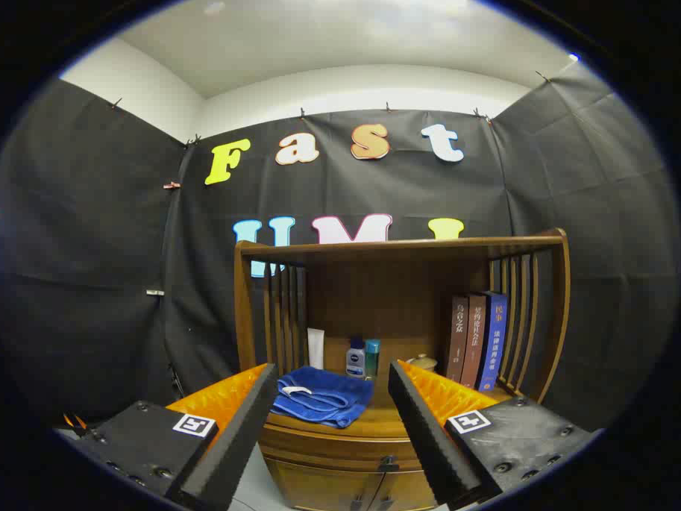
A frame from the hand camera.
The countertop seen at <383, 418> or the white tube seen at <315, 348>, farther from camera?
The white tube, it's more distant.
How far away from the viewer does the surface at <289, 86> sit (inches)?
Looks like 67.2 inches.
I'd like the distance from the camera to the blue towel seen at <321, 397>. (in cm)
Approximately 39.7 centimetres.
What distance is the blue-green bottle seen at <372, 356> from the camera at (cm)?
57.2 centimetres from the camera.
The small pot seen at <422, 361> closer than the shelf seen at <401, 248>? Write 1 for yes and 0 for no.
0
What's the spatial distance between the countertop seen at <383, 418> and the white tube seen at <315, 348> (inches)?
I get 11.2 inches.
